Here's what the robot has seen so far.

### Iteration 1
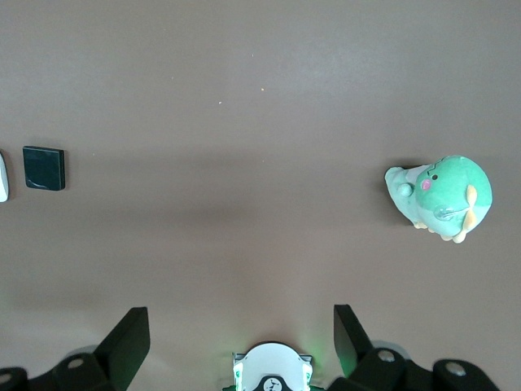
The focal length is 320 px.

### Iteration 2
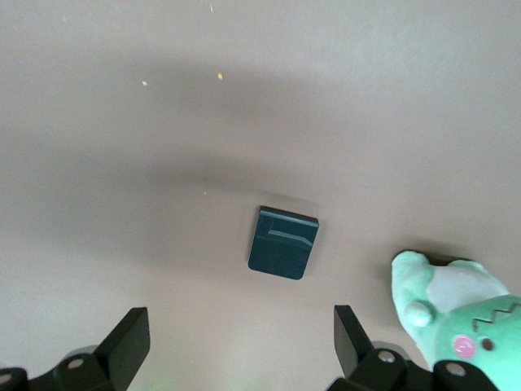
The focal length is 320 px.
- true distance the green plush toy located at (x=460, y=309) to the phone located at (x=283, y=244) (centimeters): 18.3
